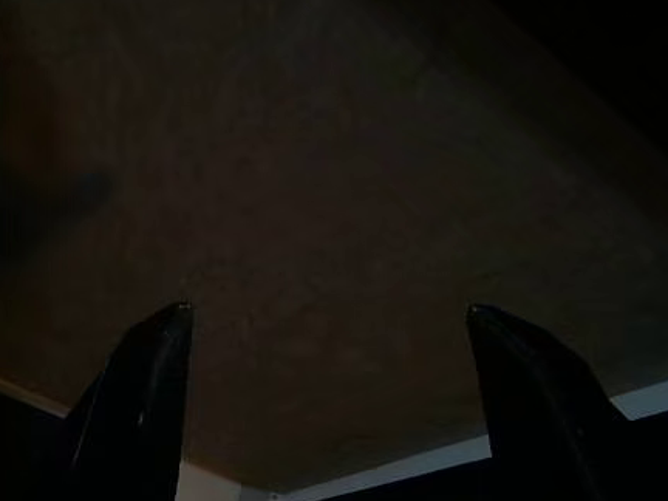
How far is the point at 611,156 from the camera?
359 mm

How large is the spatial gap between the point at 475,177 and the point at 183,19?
0.193 metres

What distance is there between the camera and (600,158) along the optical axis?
1.184ft

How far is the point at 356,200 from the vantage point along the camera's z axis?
1.360ft

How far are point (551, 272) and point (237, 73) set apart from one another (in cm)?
24.7

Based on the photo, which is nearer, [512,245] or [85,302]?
[512,245]

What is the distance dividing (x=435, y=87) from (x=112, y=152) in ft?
0.709

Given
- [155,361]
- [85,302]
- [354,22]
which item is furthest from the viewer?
[85,302]

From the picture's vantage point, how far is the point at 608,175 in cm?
36.9

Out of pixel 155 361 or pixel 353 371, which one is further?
pixel 353 371

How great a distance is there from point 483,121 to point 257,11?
138 mm

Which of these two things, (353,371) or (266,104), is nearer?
(266,104)

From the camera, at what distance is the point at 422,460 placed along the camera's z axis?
0.688 metres

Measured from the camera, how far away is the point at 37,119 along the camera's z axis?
39.2 cm

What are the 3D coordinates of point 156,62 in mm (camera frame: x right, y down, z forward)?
(-103, -110, 354)

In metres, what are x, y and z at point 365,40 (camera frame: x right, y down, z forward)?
(0.017, -0.111, 0.329)

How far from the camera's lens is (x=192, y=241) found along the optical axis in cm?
47.4

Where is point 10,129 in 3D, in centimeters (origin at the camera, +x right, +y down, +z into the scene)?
(-21.7, -8.2, 40.0)

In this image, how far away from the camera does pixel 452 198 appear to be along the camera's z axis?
40.1cm

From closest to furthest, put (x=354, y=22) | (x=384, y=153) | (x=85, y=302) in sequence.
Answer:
(x=354, y=22), (x=384, y=153), (x=85, y=302)

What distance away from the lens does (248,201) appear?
0.431 metres

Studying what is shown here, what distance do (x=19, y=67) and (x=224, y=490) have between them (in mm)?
690

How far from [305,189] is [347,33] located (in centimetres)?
11.6
